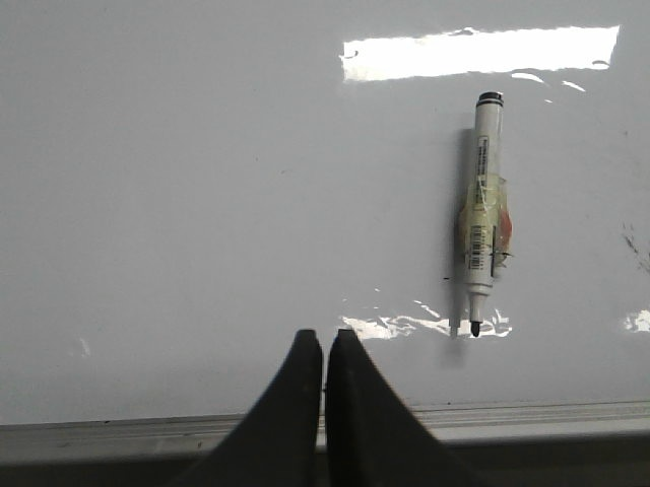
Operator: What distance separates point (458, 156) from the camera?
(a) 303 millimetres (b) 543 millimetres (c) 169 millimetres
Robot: (a)
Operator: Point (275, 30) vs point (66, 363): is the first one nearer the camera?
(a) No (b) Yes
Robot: (a)
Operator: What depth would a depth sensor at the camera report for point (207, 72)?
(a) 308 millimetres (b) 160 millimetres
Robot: (a)
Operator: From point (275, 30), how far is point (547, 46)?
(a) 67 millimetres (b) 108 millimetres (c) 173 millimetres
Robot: (c)
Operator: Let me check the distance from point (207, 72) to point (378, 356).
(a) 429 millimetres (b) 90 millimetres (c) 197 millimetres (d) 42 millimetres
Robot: (c)
